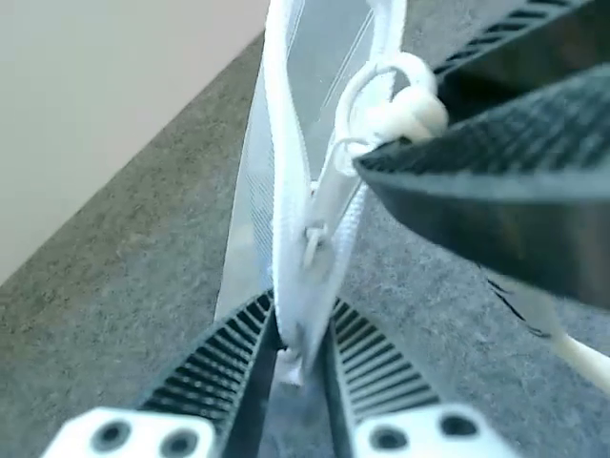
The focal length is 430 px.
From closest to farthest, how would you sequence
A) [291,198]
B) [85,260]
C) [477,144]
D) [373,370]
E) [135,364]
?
[477,144], [373,370], [291,198], [135,364], [85,260]

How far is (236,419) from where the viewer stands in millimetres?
83

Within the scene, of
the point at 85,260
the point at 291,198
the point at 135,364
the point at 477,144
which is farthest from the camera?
the point at 85,260

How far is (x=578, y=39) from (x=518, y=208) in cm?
4.2

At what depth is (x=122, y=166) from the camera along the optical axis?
1.668 feet

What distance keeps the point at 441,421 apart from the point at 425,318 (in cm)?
19.4

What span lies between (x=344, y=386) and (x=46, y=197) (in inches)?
18.45

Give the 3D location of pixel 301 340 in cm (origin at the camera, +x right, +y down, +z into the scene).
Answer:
(-0.2, 3.0, 11.6)

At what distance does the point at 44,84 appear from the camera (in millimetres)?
411

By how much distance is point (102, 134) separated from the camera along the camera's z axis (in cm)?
47.5

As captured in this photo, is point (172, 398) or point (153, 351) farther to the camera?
point (153, 351)

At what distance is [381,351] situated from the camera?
0.093m

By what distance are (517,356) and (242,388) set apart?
0.194 meters

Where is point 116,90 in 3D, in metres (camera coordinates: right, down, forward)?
(-0.206, -0.149, 0.468)

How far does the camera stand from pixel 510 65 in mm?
86

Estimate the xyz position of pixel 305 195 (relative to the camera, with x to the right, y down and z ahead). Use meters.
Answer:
(-0.001, -0.009, 0.122)

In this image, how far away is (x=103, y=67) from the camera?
17.66 inches

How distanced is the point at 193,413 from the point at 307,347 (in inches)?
1.53

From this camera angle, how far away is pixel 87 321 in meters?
0.369

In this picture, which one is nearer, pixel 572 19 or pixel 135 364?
pixel 572 19

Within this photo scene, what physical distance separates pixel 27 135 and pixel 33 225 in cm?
9.9

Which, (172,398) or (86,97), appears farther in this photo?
(86,97)

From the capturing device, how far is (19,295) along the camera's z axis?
417mm
